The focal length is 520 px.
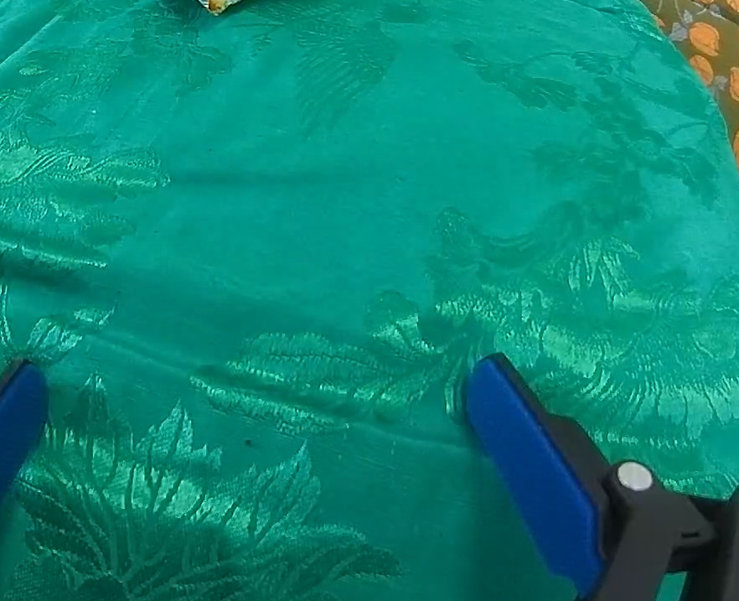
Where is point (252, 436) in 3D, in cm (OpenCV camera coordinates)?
(-2.3, 2.9, 10.3)

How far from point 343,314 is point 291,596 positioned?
6.4 centimetres

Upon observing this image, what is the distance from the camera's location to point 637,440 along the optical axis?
0.116 m

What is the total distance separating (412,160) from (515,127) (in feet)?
0.149

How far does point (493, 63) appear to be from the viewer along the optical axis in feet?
0.615

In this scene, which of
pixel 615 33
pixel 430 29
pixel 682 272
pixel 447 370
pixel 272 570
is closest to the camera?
pixel 272 570

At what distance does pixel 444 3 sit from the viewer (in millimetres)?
208

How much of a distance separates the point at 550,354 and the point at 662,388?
0.121ft

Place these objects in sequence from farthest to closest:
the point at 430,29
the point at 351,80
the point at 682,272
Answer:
the point at 430,29
the point at 351,80
the point at 682,272

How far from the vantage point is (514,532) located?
4.01 inches

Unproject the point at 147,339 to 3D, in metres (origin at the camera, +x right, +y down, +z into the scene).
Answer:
(-0.049, 0.010, 0.108)

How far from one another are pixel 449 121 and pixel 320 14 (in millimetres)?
77

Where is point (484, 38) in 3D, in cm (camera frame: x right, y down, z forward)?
(5.4, -10.9, 19.7)

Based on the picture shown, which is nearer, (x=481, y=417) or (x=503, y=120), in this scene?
(x=481, y=417)

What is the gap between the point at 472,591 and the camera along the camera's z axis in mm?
95

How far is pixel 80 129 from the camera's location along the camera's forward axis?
136 mm

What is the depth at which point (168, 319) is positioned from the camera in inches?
4.39

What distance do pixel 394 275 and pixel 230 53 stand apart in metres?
0.106

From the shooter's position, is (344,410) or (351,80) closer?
(344,410)

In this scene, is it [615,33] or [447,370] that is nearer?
[447,370]

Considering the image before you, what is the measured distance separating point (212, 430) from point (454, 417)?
0.052m

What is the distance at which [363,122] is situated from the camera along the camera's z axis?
15.7cm

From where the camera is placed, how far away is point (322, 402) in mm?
109
